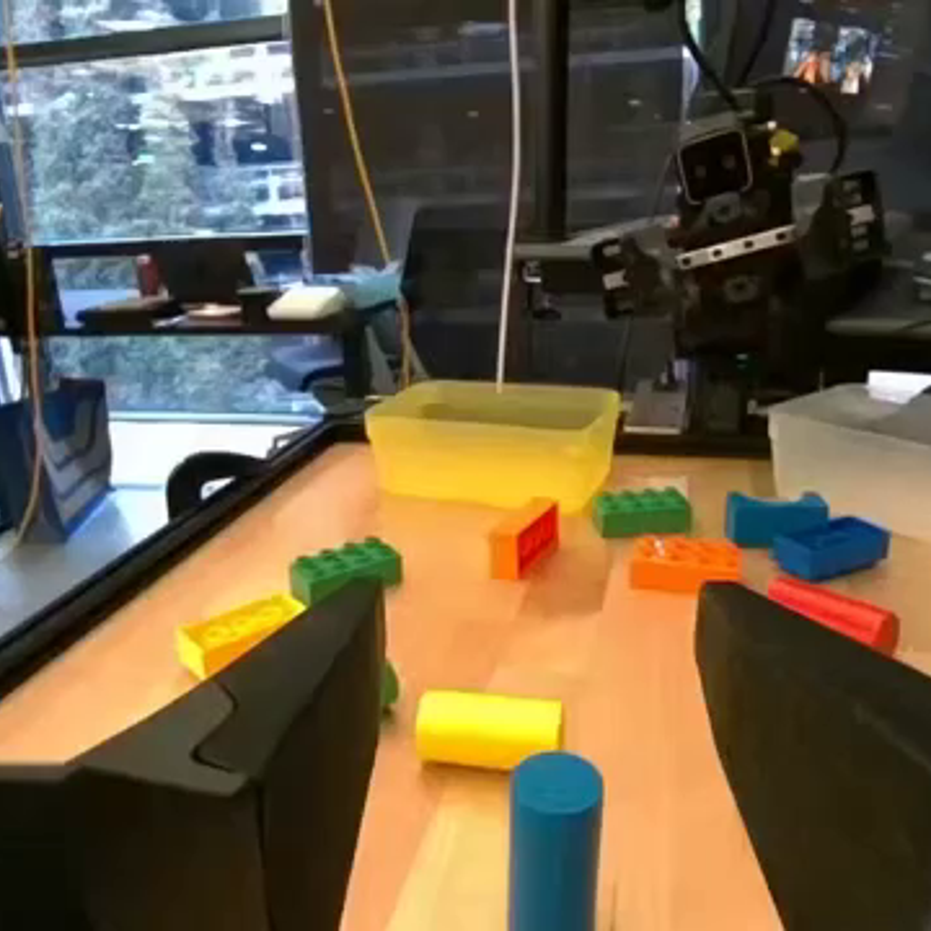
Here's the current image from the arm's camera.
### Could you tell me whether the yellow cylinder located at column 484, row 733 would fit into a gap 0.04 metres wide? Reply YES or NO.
YES

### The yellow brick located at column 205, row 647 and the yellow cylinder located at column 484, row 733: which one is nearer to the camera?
The yellow cylinder

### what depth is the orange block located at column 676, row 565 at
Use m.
0.498 metres

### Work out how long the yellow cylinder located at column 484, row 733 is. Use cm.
6.1 centimetres

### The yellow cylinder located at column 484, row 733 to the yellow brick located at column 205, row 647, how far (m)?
0.161 metres

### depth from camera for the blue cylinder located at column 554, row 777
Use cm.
26.6 centimetres

